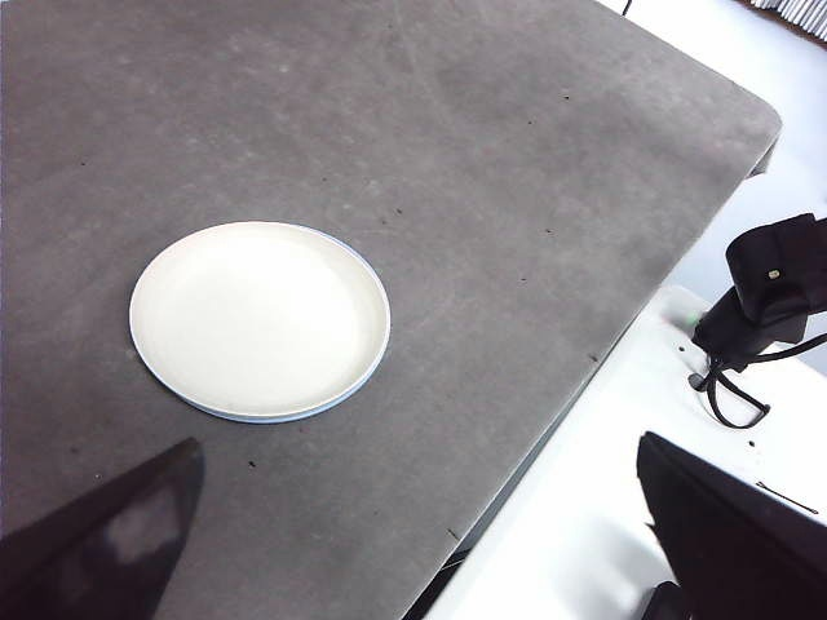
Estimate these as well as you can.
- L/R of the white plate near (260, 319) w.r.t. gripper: left
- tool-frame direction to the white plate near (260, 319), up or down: down
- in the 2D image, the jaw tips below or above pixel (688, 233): below
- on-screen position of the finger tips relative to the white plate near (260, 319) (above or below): below
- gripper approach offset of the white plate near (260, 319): 14 in
